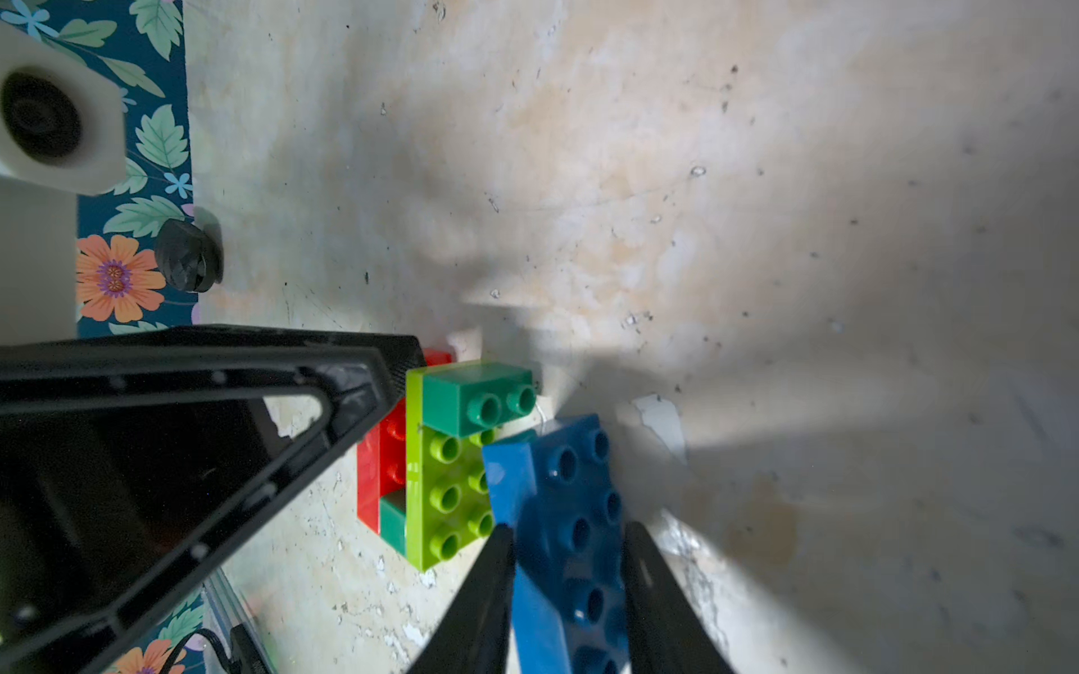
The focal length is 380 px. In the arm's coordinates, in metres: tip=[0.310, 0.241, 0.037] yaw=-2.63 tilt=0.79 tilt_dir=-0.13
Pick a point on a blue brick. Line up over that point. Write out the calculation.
Blue brick: at (556, 499)
Where the gripper would land: (559, 543)
Offset right in the image: about 0.001 m
Offset up in the image: about 0.011 m
Image right, in the arm's axes = (cos(yaw), sin(yaw)) = (cos(-2.63), sin(-2.63)) = (-0.872, -0.490)
Image up, in the arm's axes = (-sin(yaw), cos(yaw)) = (0.490, -0.872)
Move = offset right * image right + offset up * image up = 0.001 * (-0.872, -0.490) + 0.011 * (0.490, -0.872) = (0.005, -0.010) m
New position = tip + move = (0.310, 0.241) + (0.005, -0.010) = (0.315, 0.231) m
Distance to move = sqrt(0.005^2 + (-0.010)^2) = 0.011 m
Already lined up (within 0.02 m)? 0.011 < 0.02, so yes
